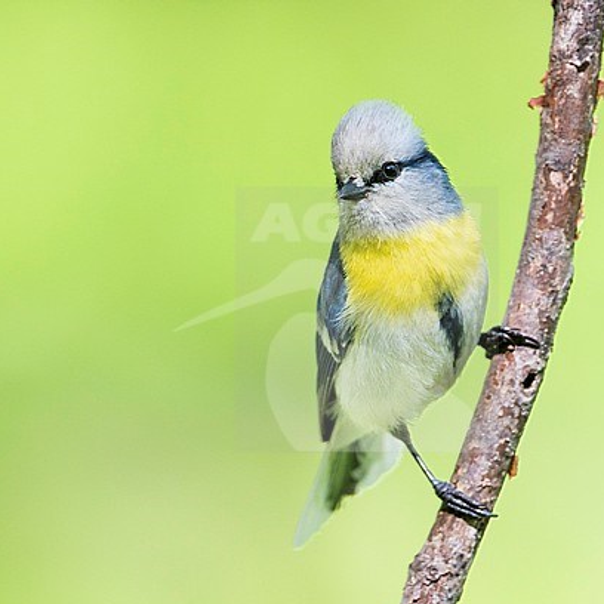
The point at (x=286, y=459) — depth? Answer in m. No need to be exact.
roughly 0.51 m

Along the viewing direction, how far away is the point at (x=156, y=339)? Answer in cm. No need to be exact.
roughly 51 cm

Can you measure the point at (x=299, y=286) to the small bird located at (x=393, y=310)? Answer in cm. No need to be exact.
roughly 9 cm

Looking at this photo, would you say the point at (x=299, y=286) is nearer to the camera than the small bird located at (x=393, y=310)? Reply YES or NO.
NO

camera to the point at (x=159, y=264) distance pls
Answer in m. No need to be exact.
roughly 0.52 m

